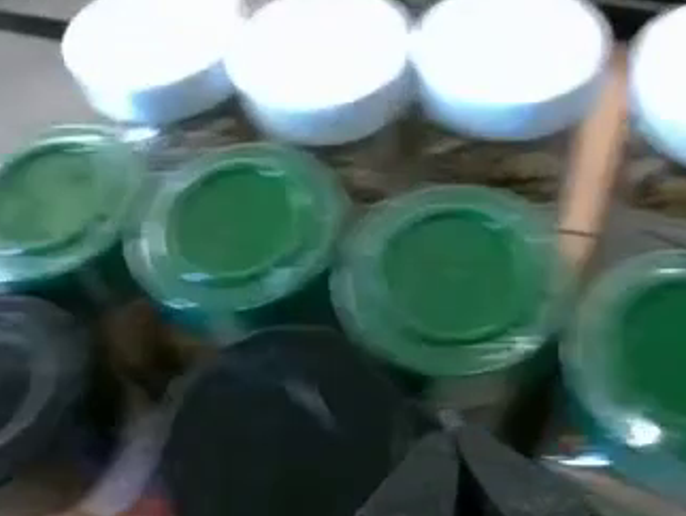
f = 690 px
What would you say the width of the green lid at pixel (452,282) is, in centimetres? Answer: Maybe 4.5 cm.
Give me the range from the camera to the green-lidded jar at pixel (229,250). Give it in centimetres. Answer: About 13.7 cm from the camera.
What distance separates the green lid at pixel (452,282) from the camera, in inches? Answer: I'd say 5.1 in.
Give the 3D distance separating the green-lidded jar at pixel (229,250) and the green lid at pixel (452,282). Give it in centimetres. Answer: About 4.5 cm apart.
